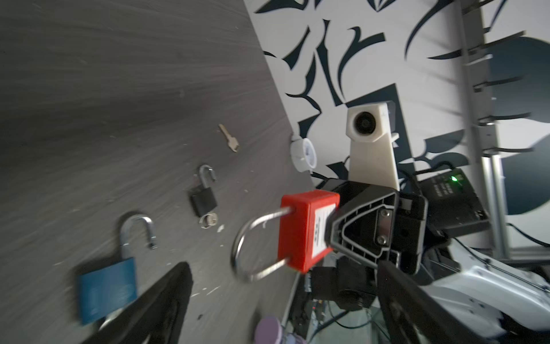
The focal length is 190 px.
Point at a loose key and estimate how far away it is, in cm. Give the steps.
Pixel: (229, 138)
Endpoints: (223, 125), (237, 151)
Size in pixels = sqrt((237 - 223)^2 + (151 - 125)^2) = 30 px
Physical size: about 4.9 cm
Distance from the camera = focal length * physical size / size in pixels = 190 * 4.9 / 30 = 31.0 cm
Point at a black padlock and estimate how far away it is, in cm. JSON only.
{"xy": [204, 202], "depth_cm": 25.6}
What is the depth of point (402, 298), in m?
0.070
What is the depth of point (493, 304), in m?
0.272
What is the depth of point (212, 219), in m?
0.272
